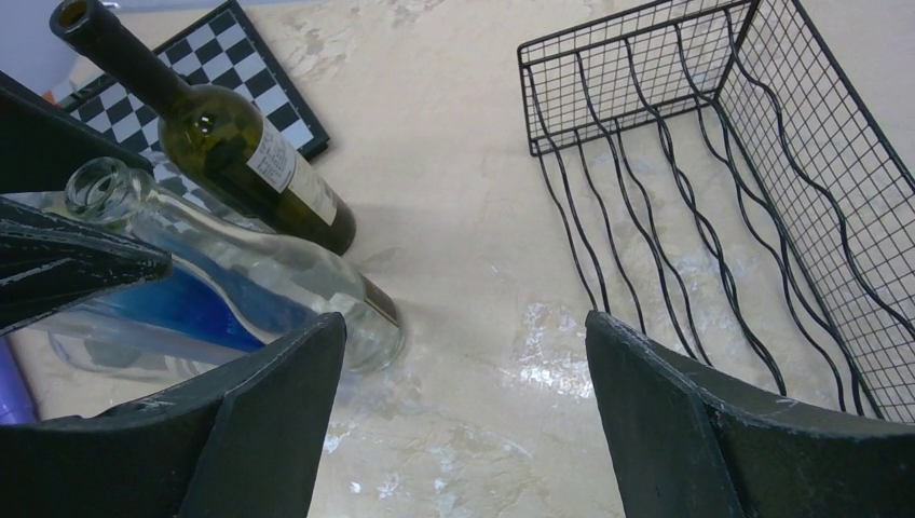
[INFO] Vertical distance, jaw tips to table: 0.289m
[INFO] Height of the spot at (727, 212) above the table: 0.000m
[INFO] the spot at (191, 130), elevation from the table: 0.210m
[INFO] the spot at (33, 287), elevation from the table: 0.307m
